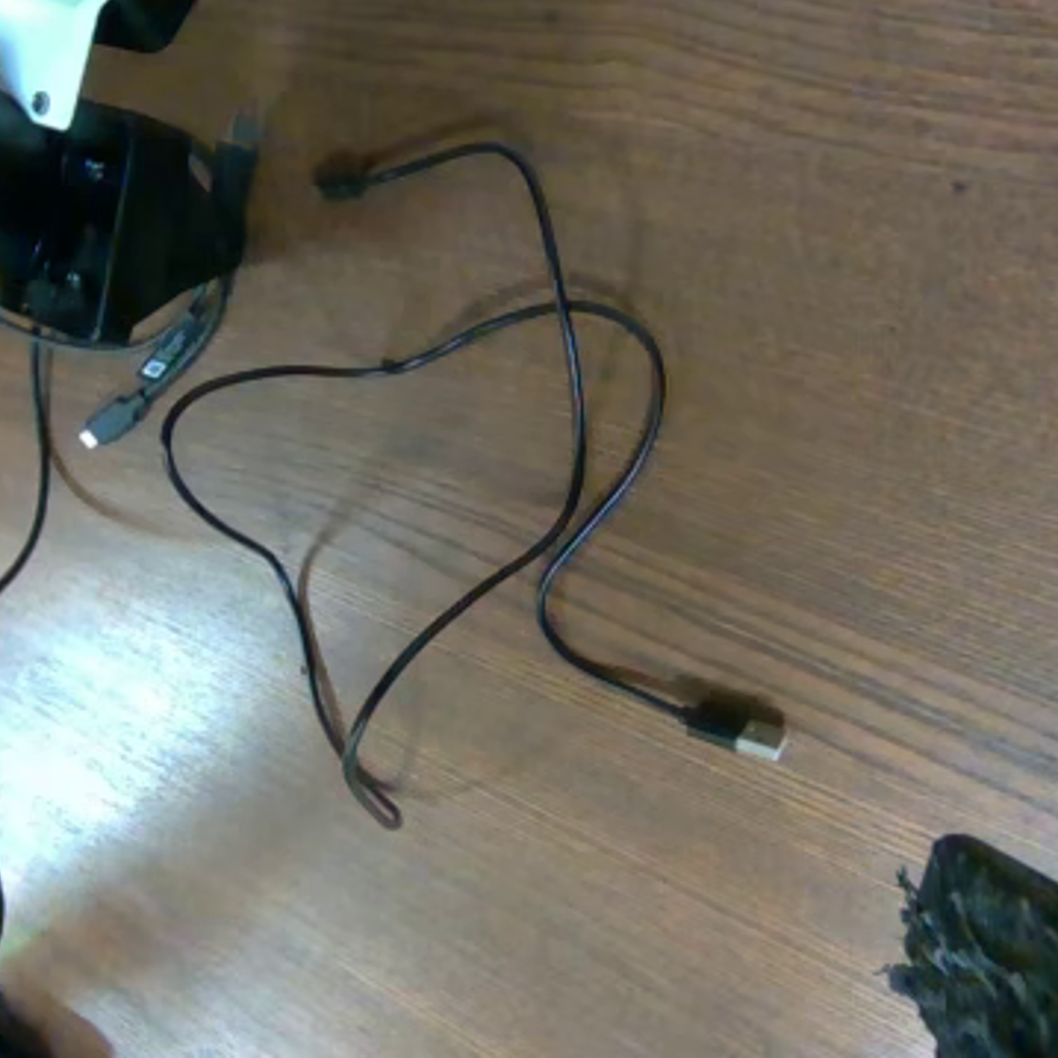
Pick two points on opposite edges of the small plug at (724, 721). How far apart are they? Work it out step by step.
Physical size ≈ 3.0 cm
Opposite edges: (690, 713), (784, 736)
Apparent size = sqrt((784 - 690)^2 + (736 - 713)^2) = 97 px
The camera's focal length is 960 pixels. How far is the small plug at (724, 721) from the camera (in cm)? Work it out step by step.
Distance = focal length * physical size / apparent size = 960 * 3.0 / 97 = 29.7 cm
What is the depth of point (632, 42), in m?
0.299
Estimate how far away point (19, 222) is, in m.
0.266
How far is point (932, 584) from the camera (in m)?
0.276
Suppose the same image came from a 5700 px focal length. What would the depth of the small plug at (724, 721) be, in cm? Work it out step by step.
Distance = focal length * physical size / apparent size = 5700 * 3.0 / 97 = 176.3 cm
